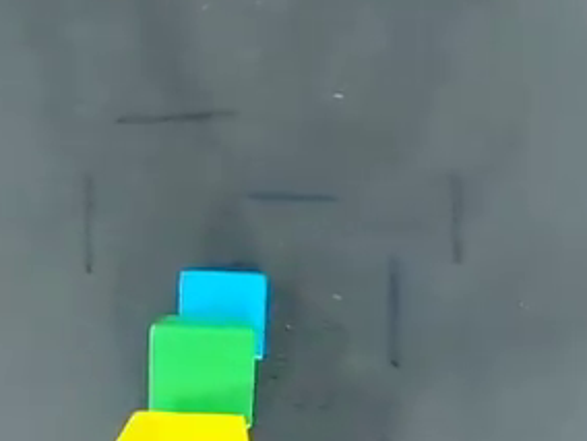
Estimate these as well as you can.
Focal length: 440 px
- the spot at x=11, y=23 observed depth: 18 centimetres.
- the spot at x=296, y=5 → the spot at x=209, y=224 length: 12 centimetres.
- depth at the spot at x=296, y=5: 20 centimetres.
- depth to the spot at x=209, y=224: 18 centimetres.
